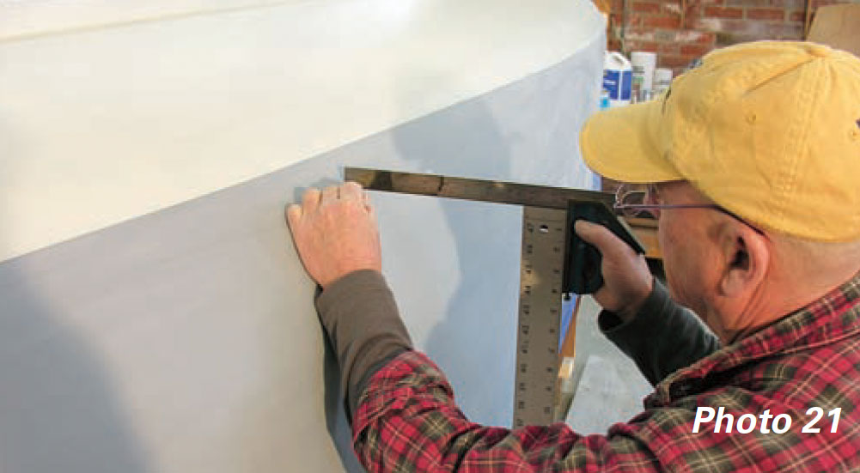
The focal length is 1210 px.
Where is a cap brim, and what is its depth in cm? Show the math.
Location: (628, 144)
Opposite edges: (585, 124), (683, 176)
Apparent span = √((683 - 585)² + (176 - 124)²) = 111 px
True span ≈ 10.6 cm
Distance = focal length · true span / apparent span = 1210 · 10.6 / 111 = 115.5 cm
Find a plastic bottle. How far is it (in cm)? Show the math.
Location: (617, 78)
Opposite edges: (613, 51), (620, 105)
Apparent span = √((620 - 613)² + (105 - 51)²) = 54 px
True span ≈ 14.8 cm
Distance = focal length · true span / apparent span = 1210 · 14.8 / 54 = 331.6 cm
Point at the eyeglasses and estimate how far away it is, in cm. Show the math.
Location: (652, 205)
Opposite edges: (616, 197), (764, 233)
Apparent span = √((764 - 616)² + (233 - 197)²) = 152 px
True span ≈ 15.1 cm
Distance = focal length · true span / apparent span = 1210 · 15.1 / 152 = 120.2 cm
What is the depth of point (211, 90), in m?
1.17
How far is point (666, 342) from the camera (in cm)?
142.8
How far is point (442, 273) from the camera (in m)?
1.39
